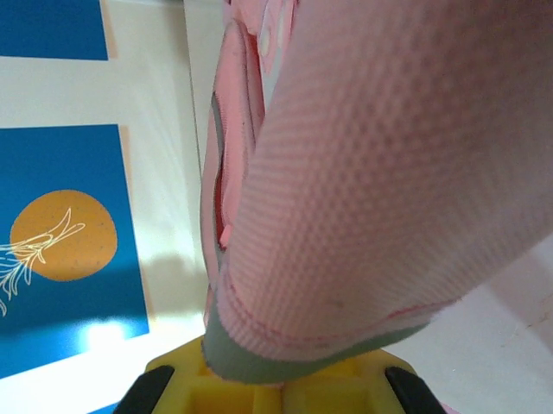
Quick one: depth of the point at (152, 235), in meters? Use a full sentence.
From where the picture was taken, the point at (152, 235) is about 0.656 m away.
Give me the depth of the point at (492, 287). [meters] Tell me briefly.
The point at (492, 287) sits 0.187 m from the camera.
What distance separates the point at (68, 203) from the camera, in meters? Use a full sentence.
Seen from the camera, the point at (68, 203) lies at a depth of 0.581 m.
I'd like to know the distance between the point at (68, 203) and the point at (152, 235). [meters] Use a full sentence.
A string stretched from the point at (68, 203) to the point at (152, 235) would measure 0.153 m.
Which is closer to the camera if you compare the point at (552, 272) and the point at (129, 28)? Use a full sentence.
Looking at the point at (552, 272) and the point at (129, 28), what sits nearer the lens is the point at (552, 272).
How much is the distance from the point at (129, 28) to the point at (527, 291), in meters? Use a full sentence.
The distance of the point at (129, 28) from the point at (527, 291) is about 0.669 m.
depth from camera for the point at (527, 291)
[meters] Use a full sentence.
Measured from the camera, the point at (527, 291) is 0.172 m away.
